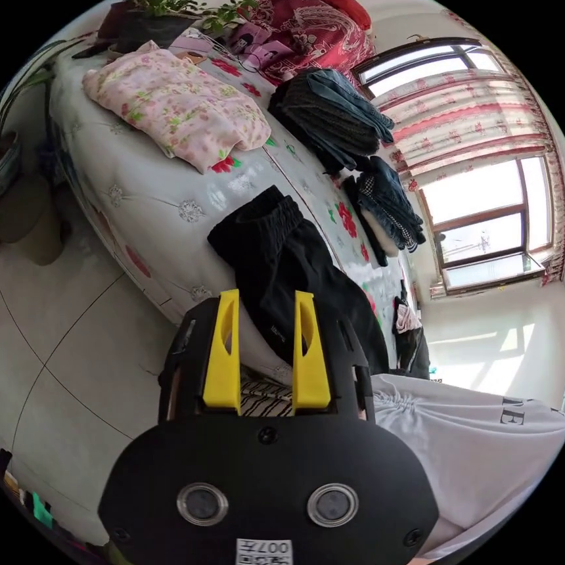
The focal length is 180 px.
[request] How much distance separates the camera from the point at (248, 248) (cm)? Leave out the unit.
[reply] 29.5
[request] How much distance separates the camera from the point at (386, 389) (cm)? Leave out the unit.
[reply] 31.3
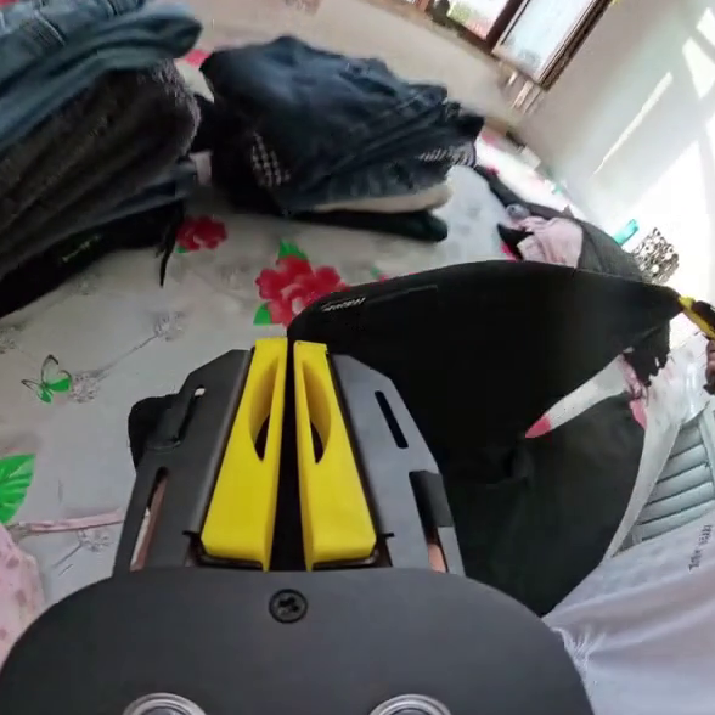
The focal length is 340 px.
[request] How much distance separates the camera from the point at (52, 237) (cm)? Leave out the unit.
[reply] 28.7
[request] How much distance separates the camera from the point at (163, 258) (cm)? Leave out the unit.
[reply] 46.7
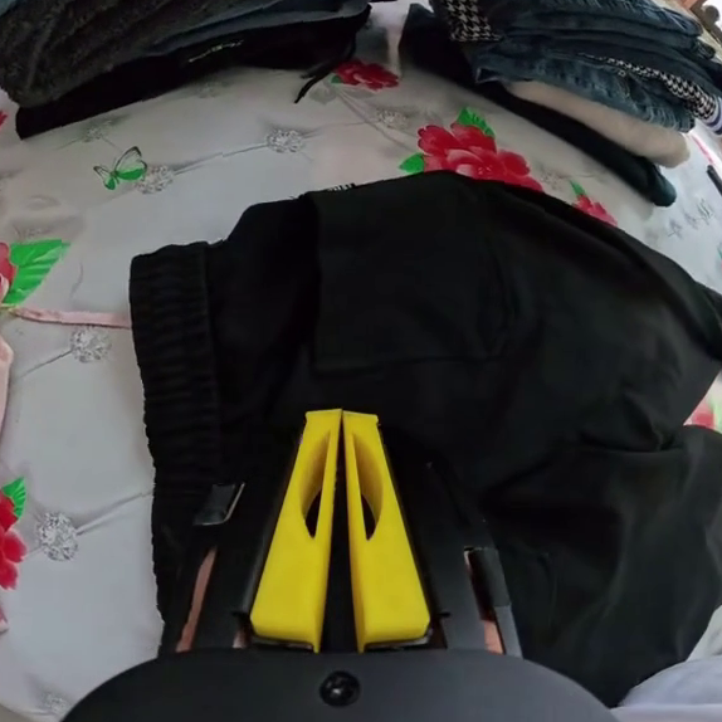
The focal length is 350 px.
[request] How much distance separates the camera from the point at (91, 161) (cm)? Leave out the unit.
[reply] 29.6
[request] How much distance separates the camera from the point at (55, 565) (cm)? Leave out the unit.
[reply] 18.9
